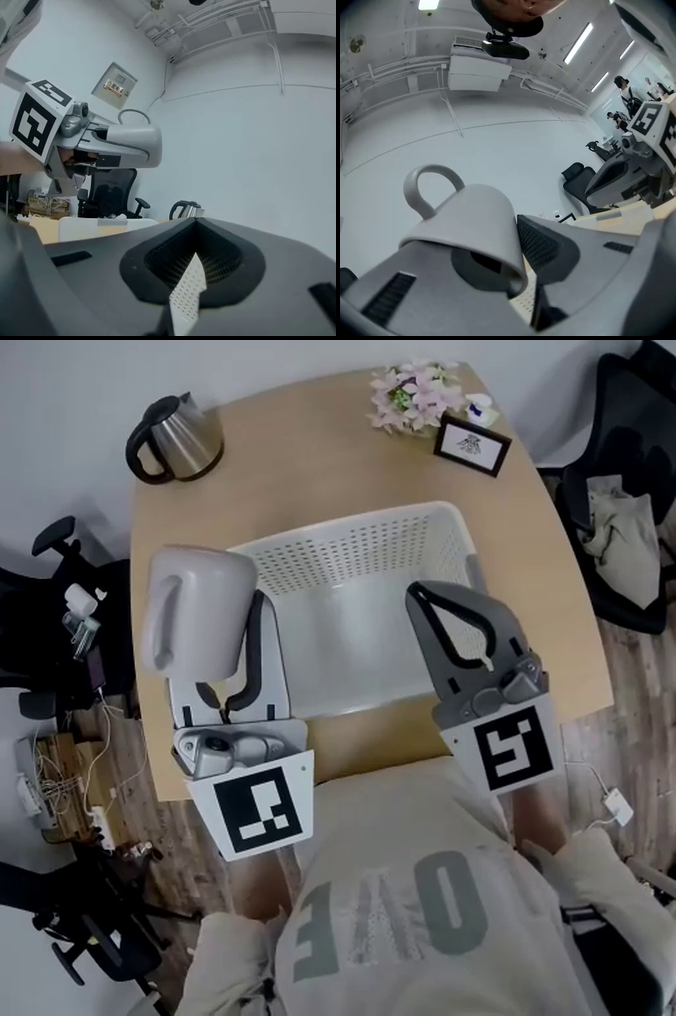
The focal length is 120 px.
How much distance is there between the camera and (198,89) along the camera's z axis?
1.30 m

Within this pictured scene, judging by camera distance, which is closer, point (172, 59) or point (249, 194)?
point (249, 194)

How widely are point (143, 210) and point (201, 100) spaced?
150.9 cm

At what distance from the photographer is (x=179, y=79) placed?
1654 millimetres

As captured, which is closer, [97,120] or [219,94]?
[219,94]

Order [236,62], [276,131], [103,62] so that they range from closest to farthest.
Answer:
[276,131] → [236,62] → [103,62]

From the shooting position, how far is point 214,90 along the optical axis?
111.9 centimetres

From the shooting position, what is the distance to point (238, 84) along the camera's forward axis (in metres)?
0.91

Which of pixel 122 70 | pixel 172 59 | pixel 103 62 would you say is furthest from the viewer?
pixel 172 59

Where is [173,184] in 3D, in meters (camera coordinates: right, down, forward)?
(0.054, 0.171, 1.225)

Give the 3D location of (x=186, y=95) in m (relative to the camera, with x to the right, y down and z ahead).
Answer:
(0.226, -0.981, 1.426)

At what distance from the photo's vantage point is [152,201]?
1386 millimetres

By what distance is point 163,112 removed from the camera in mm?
1703

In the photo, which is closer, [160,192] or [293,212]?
[293,212]

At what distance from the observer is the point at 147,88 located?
1.73 meters

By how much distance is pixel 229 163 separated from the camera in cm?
86.0

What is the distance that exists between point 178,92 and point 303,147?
5.480 feet

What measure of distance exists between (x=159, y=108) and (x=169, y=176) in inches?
45.50

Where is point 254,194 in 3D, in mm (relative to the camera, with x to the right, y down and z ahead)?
(590, 201, 687)

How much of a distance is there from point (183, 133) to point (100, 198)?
113.5 centimetres

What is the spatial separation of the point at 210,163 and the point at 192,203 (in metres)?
0.41

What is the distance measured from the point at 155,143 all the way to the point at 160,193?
3.853 feet

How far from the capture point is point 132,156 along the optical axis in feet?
0.58
